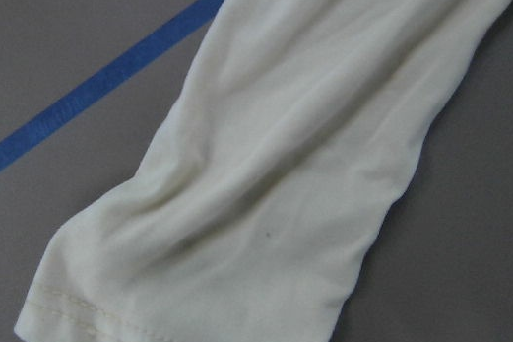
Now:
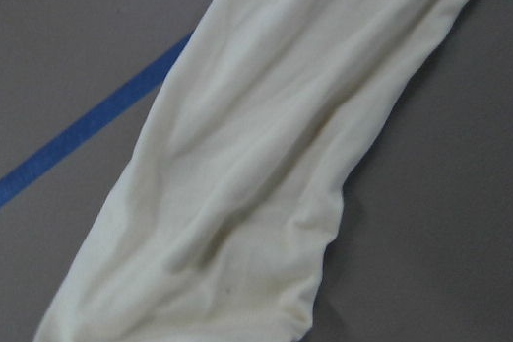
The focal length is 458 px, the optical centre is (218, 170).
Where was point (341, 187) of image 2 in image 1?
moved
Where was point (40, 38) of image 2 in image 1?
out of view
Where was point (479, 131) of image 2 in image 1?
out of view
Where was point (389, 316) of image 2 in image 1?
out of view
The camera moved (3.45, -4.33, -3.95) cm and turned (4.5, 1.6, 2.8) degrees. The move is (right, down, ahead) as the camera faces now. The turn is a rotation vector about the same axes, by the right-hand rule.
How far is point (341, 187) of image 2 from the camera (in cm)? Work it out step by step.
Match in image 1: it moved, so can't triangulate
Estimated depth: about 20.6 cm
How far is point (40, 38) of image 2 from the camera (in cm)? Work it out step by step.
Match in image 1: out of view, so can't triangulate
Estimated depth: about 23.9 cm
